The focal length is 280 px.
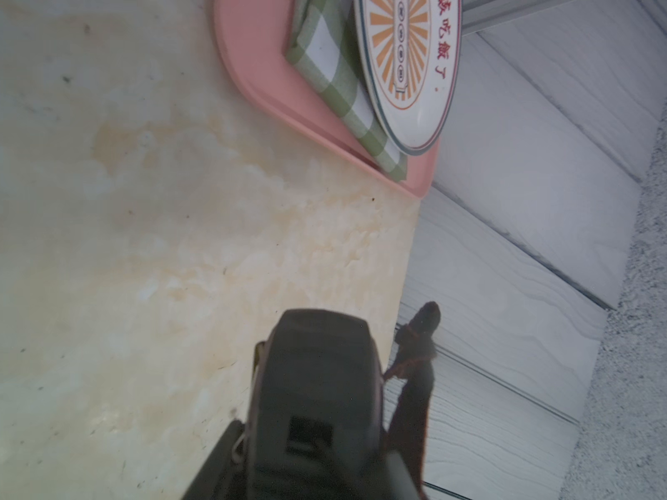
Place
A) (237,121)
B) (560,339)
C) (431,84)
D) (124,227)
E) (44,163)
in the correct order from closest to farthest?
(44,163)
(124,227)
(237,121)
(431,84)
(560,339)

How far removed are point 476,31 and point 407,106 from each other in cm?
26.4

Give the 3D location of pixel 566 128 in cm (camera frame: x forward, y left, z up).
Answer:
(37.4, -27.4, 13.3)

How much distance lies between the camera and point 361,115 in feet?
0.69

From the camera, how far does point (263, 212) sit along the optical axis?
0.19 m

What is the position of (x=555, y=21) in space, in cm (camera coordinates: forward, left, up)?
(38.0, -26.0, 25.3)

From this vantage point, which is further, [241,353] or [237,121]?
[241,353]

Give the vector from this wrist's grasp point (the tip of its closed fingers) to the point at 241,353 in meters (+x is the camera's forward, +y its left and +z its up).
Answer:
(0.100, 0.057, -0.013)

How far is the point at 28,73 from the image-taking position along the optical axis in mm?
96

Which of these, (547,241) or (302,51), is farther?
(547,241)

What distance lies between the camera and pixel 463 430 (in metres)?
0.40

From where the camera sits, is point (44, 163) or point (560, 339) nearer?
point (44, 163)

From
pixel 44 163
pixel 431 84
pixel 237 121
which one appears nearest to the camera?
pixel 44 163

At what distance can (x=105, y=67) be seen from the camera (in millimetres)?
114

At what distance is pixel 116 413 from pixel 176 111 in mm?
149

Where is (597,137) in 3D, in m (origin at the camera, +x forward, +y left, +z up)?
(0.361, -0.297, 0.118)

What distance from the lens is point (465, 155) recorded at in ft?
1.37

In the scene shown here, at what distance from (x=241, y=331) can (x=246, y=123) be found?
127 millimetres

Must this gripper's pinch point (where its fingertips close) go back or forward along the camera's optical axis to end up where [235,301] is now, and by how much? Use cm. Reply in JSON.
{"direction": "forward", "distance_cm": 9.0}

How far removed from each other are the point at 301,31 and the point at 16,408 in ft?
0.73

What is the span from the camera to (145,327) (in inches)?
5.46

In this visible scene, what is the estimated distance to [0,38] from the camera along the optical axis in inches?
3.54

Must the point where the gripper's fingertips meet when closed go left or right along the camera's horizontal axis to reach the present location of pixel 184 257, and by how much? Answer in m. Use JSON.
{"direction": "left", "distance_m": 0.075}

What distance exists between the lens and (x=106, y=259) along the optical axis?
0.399 ft

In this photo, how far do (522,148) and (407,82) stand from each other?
23.3 centimetres

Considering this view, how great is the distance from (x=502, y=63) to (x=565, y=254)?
0.24 m

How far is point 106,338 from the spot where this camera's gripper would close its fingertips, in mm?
109
